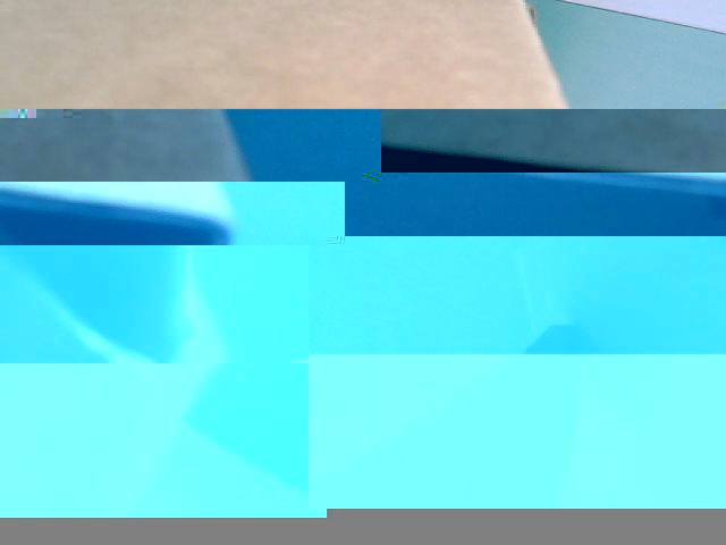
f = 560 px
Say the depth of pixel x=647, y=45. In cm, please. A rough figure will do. 43 centimeters.
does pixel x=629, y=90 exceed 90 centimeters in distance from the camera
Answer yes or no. No.
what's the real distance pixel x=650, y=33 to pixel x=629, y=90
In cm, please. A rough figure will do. 8 centimeters.
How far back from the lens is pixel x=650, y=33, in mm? 443 millimeters.
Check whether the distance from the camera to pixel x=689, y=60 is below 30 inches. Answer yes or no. Yes.
